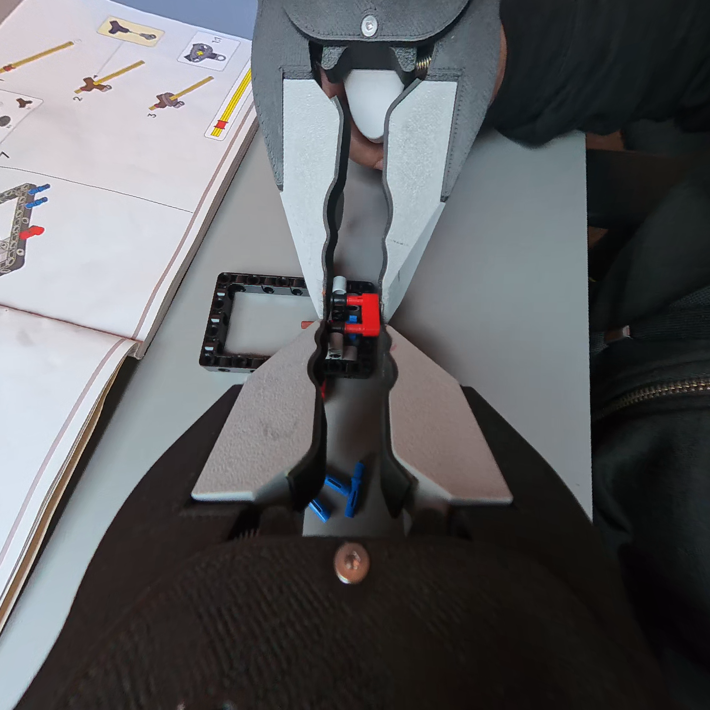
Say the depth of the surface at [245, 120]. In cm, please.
Roughly 21.0 cm.
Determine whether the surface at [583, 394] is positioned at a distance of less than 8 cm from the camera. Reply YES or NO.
NO
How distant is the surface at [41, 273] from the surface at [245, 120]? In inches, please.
Roughly 6.3 in in a straight line.
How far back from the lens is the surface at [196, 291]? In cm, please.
17.0 cm, roughly.
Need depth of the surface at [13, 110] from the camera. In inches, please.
Estimated at 7.6 in.
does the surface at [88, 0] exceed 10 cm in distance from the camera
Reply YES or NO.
YES
